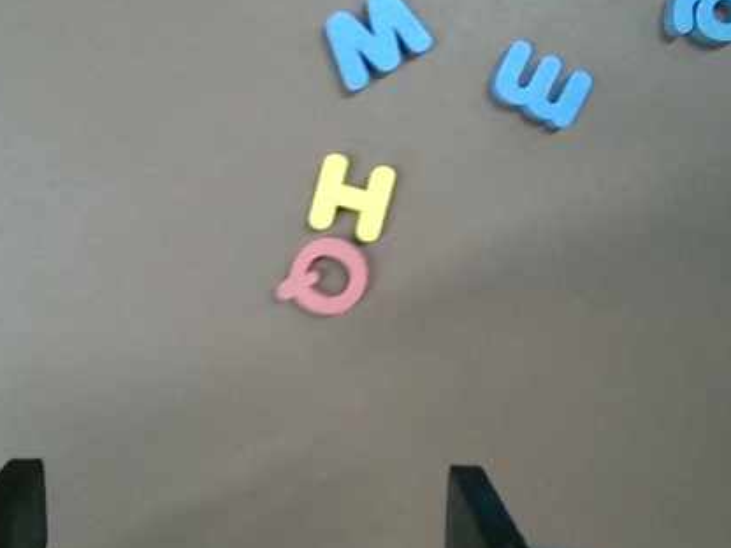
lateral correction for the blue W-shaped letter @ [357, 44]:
right
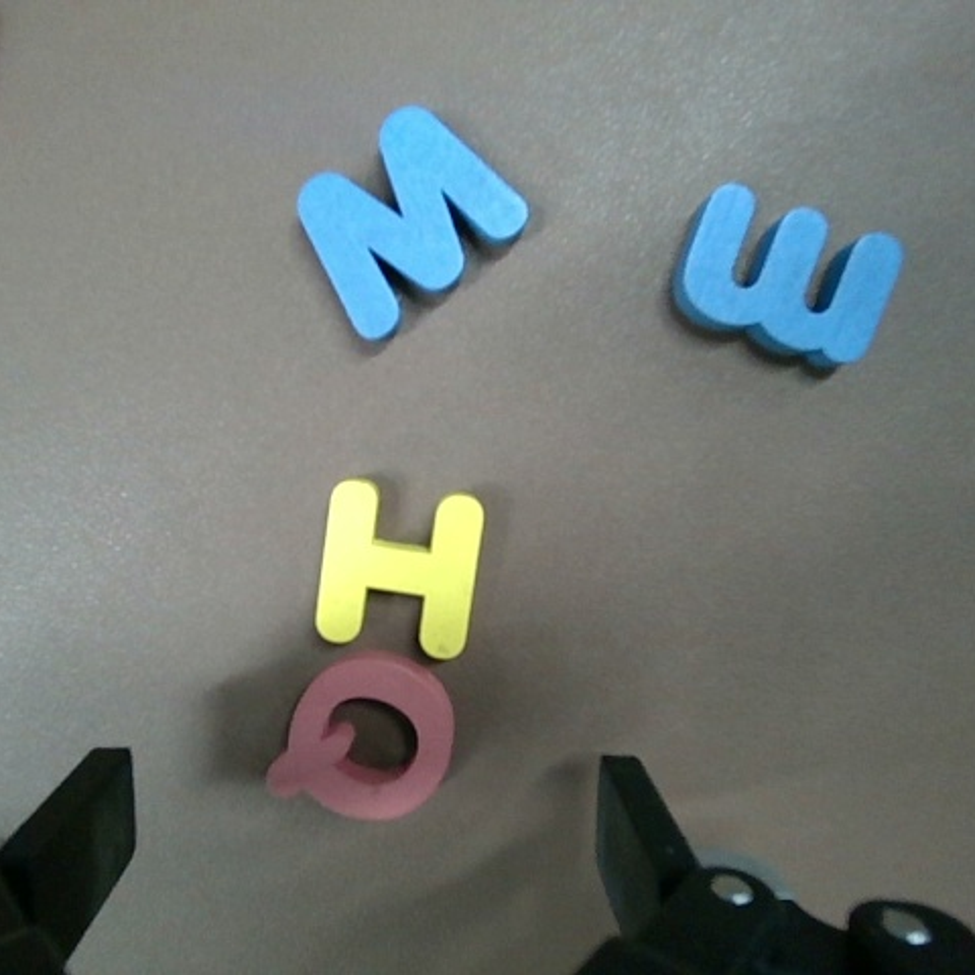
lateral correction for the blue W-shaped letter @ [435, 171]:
right
